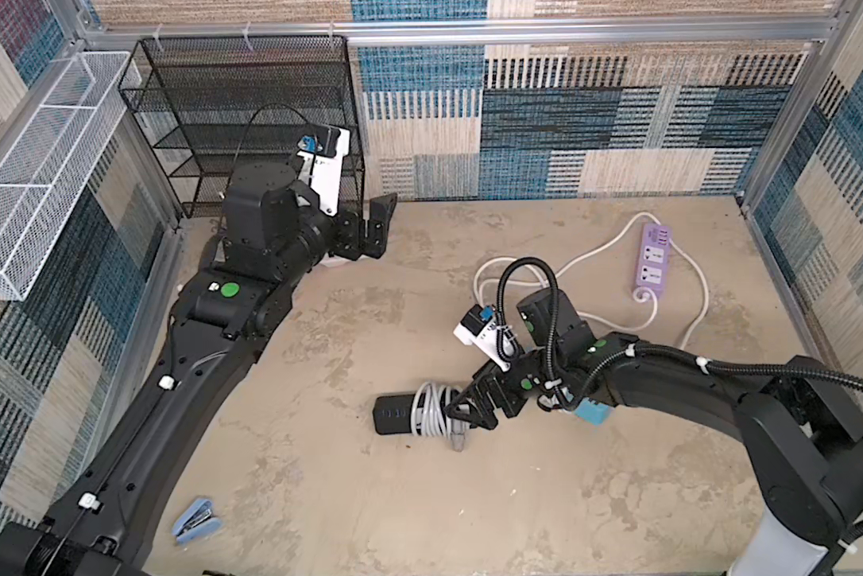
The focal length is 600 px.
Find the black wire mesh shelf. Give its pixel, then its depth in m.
(213, 110), 1.102 m
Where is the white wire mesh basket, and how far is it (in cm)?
(2, 244), 72.0 cm
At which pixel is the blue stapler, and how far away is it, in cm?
(199, 521), 82.3 cm
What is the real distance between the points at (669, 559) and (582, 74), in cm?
77.2
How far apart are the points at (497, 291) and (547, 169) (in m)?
0.482
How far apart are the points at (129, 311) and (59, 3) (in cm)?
51.9
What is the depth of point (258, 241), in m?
0.537
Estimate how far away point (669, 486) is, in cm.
87.4
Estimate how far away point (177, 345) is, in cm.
49.6
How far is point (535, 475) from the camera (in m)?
0.886
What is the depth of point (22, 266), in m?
0.704
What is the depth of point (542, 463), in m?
0.898
